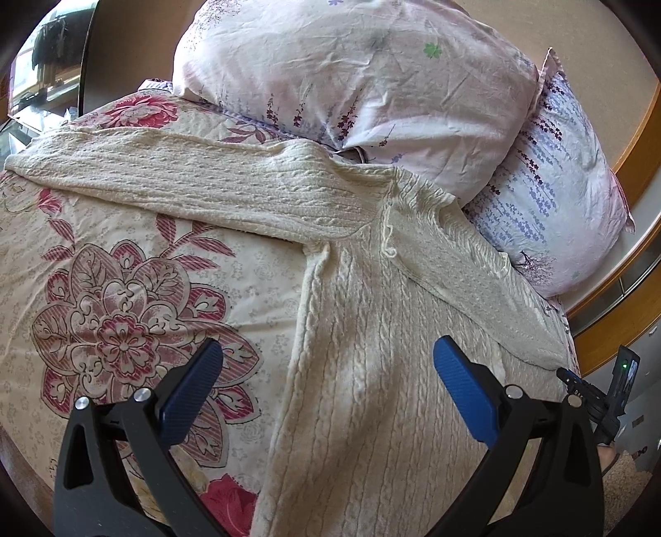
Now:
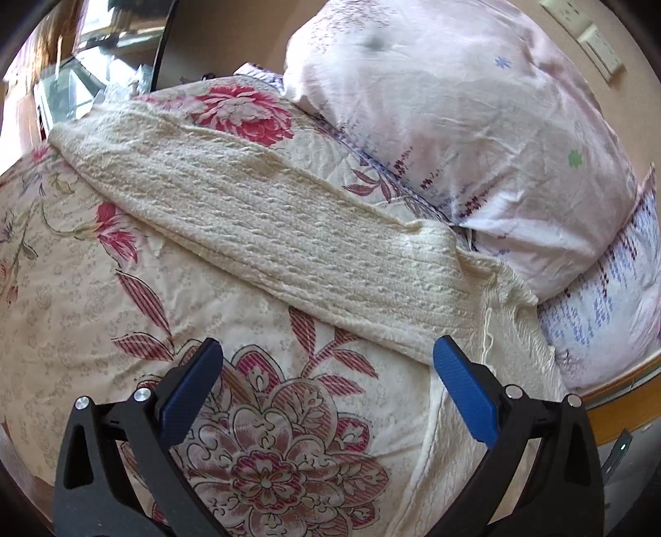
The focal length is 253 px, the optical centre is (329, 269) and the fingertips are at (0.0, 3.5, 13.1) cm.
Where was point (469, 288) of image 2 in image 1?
[355, 190]
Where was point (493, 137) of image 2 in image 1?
[339, 60]
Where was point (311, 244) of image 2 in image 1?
[178, 175]
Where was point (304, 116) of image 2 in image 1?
[190, 103]
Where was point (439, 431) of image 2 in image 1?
[316, 302]
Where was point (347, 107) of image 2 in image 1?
[217, 83]
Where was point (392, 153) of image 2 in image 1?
[260, 106]
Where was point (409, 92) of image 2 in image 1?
[258, 53]
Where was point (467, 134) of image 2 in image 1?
[315, 65]
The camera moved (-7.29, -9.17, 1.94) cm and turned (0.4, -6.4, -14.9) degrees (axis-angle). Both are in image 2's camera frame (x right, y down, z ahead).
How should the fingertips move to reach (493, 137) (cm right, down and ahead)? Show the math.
Same point in image 1: (339, 60)
Lens distortion: too large to triangulate
Estimated depth ≈ 19.7 cm
Right of the camera ≈ 17.2 cm
Down from the camera ≈ -13.8 cm
From the fingertips = (right, down, depth) - fingertips = (17.2, -13.8, 19.7) - (0.0, 3.5, 13.1) = (17.2, -17.3, 6.6) cm
Between the fingers? no
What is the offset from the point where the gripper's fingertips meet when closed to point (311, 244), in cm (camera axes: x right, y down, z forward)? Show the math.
Same point in image 1: (178, 175)
Lens distortion: too large to triangulate
Estimated depth ≈ 17.3 cm
Right of the camera = (x - centre x) · depth / focal length = (311 - 329) · 17.3 / 253 = -1.2 cm
Down from the camera = (y - centre y) · depth / focal length = (244 - 269) · 17.3 / 253 = -1.7 cm
From the fingertips = (right, down, depth) - fingertips = (-1.2, -1.7, 17.3) - (0.0, 3.5, 13.1) = (-1.2, -5.2, 4.2) cm
Between the fingers? no
